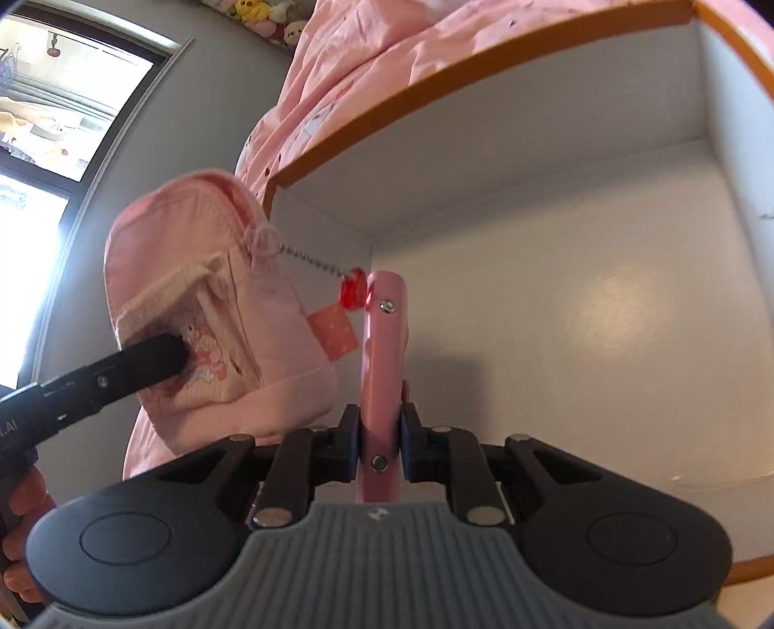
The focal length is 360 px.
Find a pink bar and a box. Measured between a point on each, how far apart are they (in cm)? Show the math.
Pink bar: at (385, 368), depth ≈ 12.1 cm
Box: at (484, 68), depth ≈ 13.6 cm
Offset in the image plane ≈ 14.5 cm
Depth offset = 13.6 − 12.1 = 1.5 cm
Distance = √(offset in the image plane² + depth offset²) = √(14.5² + 1.5²) = 14.6 cm
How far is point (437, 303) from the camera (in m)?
0.24
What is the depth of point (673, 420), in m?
0.13
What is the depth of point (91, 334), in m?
0.96
